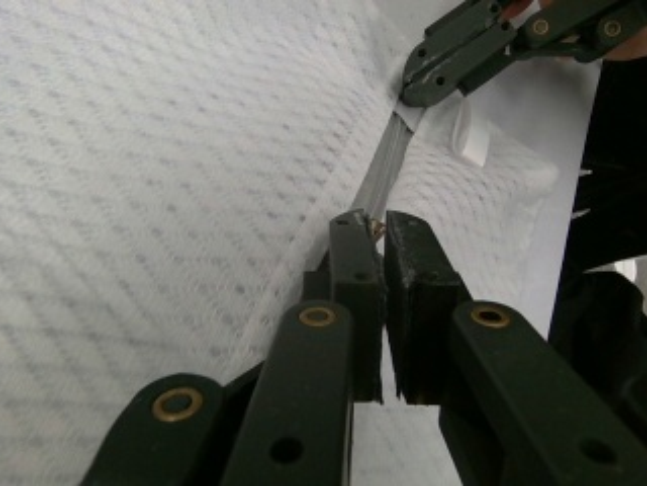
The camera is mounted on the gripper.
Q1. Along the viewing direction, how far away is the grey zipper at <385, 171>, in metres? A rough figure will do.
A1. 0.16

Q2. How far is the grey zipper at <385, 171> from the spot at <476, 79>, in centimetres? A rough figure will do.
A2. 5

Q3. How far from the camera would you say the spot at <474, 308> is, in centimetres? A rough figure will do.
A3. 7

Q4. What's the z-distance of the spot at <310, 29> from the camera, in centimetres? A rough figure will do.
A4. 15

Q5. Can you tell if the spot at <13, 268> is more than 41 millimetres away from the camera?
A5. yes

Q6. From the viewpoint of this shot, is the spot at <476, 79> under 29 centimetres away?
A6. yes

